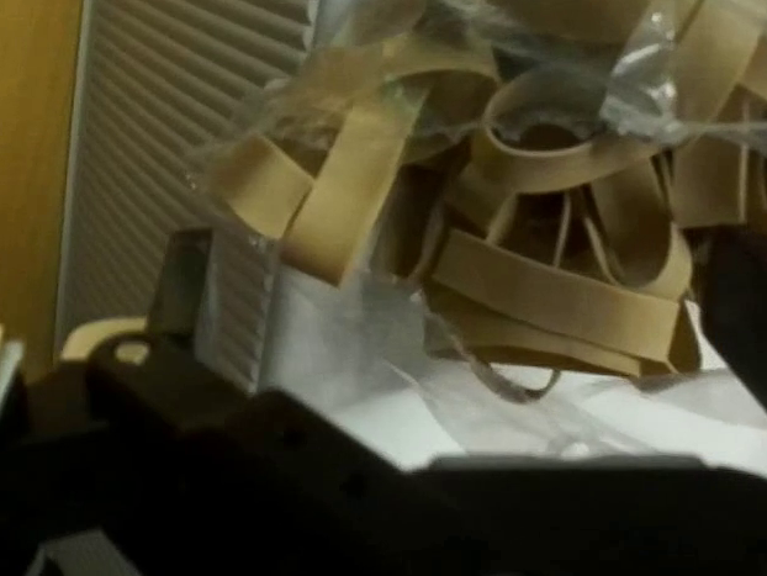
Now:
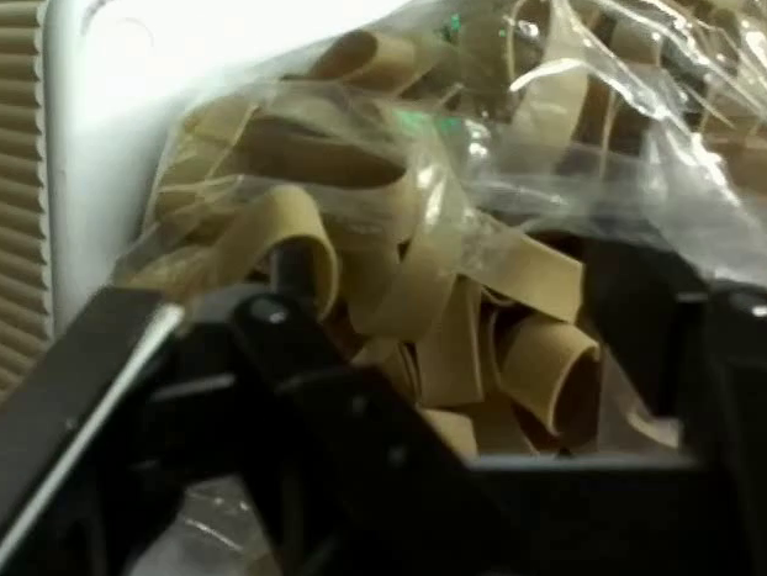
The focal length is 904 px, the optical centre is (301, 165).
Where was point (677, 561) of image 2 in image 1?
on the gripper
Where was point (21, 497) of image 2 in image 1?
on the gripper
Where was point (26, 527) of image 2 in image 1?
on the gripper
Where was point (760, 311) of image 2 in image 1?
on the gripper
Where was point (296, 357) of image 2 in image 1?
on the gripper
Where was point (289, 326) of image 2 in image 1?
on the gripper
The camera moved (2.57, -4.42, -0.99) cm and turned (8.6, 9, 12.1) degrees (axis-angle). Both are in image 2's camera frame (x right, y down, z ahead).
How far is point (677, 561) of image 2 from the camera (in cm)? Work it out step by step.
Same point in image 1: it moves with the camera, so can't triangulate
Depth by eye ≈ 8.6 cm
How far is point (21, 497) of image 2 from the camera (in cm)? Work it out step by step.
Same point in image 1: it moves with the camera, so can't triangulate
Depth by eye ≈ 9.2 cm
